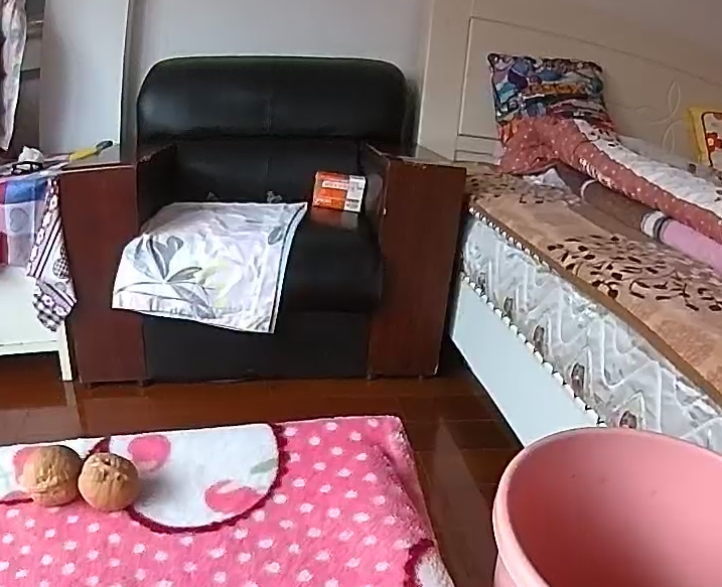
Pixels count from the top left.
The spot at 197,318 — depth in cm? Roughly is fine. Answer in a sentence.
It's about 134 centimetres away.

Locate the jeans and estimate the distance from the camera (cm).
I don't see any jeans in this image.

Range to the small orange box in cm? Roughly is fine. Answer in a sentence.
I'd estimate 169 centimetres.

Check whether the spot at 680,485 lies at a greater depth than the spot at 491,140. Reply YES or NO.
NO

